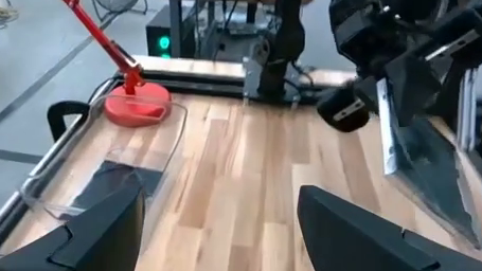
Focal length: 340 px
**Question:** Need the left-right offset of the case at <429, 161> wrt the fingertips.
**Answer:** Measured sideways from the fingers, the position of the case at <429, 161> is 20.4 centimetres to the right.

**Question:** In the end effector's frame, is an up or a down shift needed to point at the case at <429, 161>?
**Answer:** In the gripper frame, pointing straight at the case at <429, 161> requires the gripper to move down.

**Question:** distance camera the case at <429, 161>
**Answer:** By my estimate, the case at <429, 161> is 31.5 centimetres from the camera.

